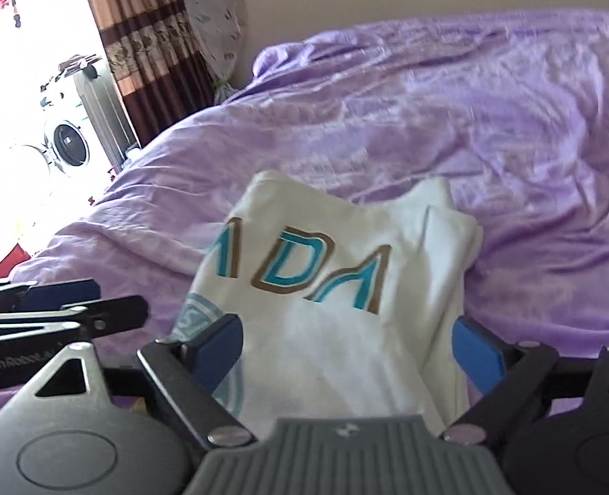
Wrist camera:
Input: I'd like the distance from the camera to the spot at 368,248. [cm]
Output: around 35.4 cm
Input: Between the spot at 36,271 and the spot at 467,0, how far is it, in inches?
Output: around 77.2 in
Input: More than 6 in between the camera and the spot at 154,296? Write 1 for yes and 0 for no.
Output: 1
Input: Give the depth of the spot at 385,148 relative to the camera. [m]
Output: around 0.528 m
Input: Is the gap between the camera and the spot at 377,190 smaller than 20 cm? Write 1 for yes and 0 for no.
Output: 0
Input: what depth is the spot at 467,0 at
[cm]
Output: around 151.7 cm
